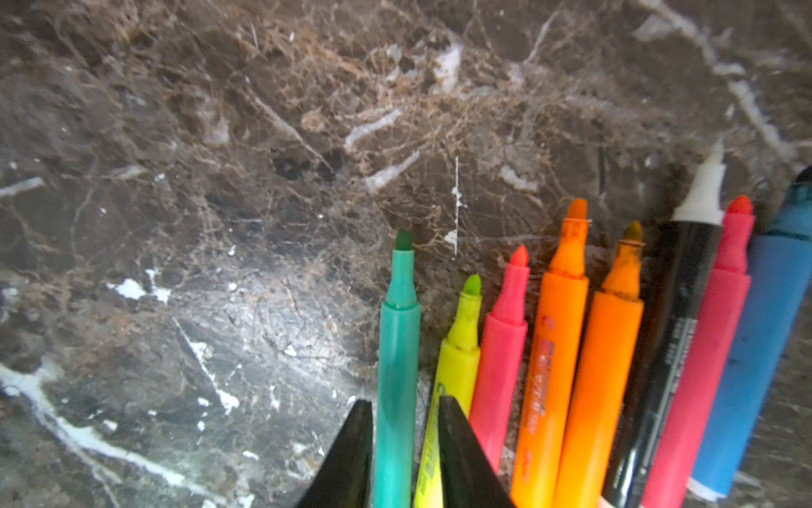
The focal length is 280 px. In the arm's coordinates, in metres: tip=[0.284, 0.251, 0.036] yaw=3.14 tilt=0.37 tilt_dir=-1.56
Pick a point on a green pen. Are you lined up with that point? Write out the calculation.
Green pen: at (398, 334)
Where the gripper would land: (406, 401)
Offset right in the image ≈ -0.003 m
Offset up in the image ≈ 0.023 m
Image right, in the arm's axes = (cos(yaw), sin(yaw)) = (cos(3.14), sin(3.14)) = (-1.000, 0.002)
Image up, in the arm's axes = (-sin(yaw), cos(yaw)) = (-0.002, -1.000)
Move = offset right × image right + offset up × image up = -0.003 × (-1.000, 0.002) + 0.023 × (-0.002, -1.000) = (0.003, -0.023) m
New position = tip + move = (0.284, 0.251) + (0.003, -0.023) = (0.287, 0.228) m
Length of the move = √(0.003² + (-0.023)²) = 0.023 m
Lined up (within 0.02 m)? 0.023 ≥ 0.02, so no
